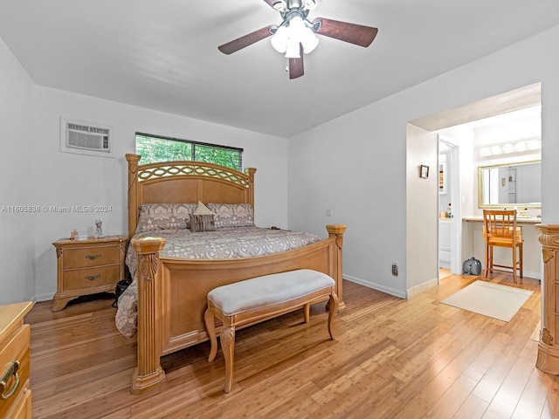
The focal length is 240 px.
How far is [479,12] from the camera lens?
1.75 metres

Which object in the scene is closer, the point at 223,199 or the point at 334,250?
the point at 334,250

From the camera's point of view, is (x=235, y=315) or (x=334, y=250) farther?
(x=334, y=250)

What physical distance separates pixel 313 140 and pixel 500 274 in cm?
368

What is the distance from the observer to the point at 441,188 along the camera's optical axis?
15.9ft

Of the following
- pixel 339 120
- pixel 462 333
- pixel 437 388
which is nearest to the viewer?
pixel 437 388

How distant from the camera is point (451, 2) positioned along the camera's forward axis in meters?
1.66

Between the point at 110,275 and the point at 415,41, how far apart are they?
12.6 feet

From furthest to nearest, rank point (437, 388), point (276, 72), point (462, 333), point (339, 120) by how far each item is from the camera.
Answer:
point (339, 120) > point (276, 72) > point (462, 333) > point (437, 388)

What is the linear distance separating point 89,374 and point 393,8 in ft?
10.6

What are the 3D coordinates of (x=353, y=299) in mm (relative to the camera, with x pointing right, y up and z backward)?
(865, -1060, -2854)

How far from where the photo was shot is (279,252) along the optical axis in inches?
85.2

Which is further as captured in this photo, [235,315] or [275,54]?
[275,54]

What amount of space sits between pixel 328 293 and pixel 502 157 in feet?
14.0

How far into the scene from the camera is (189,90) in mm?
2891

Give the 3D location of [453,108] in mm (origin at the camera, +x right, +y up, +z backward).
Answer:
(1783, 1032, -2490)

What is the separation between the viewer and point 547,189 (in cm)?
193

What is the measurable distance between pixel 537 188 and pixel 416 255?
2.60 m

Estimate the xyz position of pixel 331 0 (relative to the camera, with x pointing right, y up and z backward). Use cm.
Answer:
(35, 142, -165)

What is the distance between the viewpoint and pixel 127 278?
300 cm

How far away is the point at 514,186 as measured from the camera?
4.03 m

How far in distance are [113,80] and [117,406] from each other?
2.96 meters

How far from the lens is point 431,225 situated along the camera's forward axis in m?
3.27
